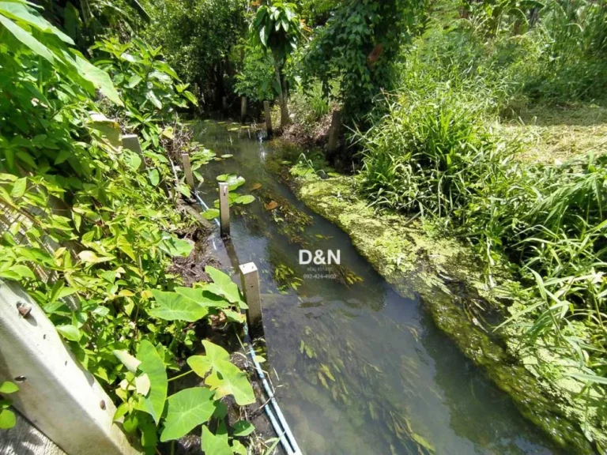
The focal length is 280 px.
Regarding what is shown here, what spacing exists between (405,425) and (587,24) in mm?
6651

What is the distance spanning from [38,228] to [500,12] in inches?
341

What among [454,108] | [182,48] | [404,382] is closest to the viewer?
[404,382]

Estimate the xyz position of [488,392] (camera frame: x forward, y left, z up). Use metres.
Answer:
(1.83, -1.22, -1.09)

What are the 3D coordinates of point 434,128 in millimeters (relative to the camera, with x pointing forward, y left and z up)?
(3359, -1585, 1202)

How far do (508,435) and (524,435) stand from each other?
0.08 meters

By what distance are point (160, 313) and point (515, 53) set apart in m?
7.30

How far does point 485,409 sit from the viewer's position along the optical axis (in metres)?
1.76

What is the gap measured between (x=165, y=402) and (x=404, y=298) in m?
2.03

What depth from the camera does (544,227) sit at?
2.38 meters

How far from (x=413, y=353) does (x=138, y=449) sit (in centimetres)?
180

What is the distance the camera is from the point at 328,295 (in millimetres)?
2621

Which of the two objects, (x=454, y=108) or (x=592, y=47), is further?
(x=592, y=47)

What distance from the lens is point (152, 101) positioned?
2.68 m

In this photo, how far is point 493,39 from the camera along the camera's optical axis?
6230 millimetres

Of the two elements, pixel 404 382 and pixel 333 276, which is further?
pixel 333 276

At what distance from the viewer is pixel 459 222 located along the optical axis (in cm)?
318

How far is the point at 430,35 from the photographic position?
5359 mm

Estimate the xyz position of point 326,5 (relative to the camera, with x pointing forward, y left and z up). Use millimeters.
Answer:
(4898, -412, 3931)

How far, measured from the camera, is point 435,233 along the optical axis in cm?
312

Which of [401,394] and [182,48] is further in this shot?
[182,48]

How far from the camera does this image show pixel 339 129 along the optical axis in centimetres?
528

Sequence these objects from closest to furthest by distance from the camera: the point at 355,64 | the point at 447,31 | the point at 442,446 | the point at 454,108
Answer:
1. the point at 442,446
2. the point at 454,108
3. the point at 355,64
4. the point at 447,31
